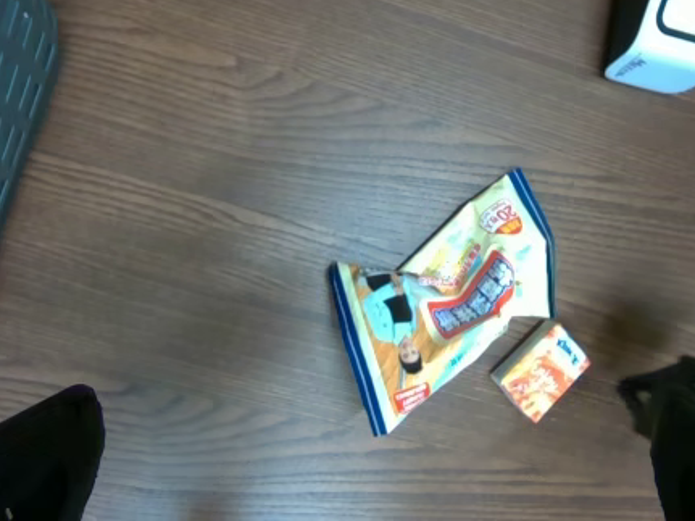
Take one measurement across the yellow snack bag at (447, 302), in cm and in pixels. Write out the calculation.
Actual size ≈ 19.9 cm
Opposite edges: (349, 355), (553, 247)
Size in the image = sqrt((553 - 349)^2 + (355 - 247)^2) = 231 px
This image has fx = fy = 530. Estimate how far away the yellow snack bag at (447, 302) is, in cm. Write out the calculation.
Depth = focal length * actual size / size in the image = 530 * 19.9 / 231 = 45.7 cm
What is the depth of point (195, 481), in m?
0.43
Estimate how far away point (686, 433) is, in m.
0.08
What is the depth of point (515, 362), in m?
0.46
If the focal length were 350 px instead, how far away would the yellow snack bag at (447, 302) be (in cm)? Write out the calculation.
Depth = focal length * actual size / size in the image = 350 * 19.9 / 231 = 30.2 cm
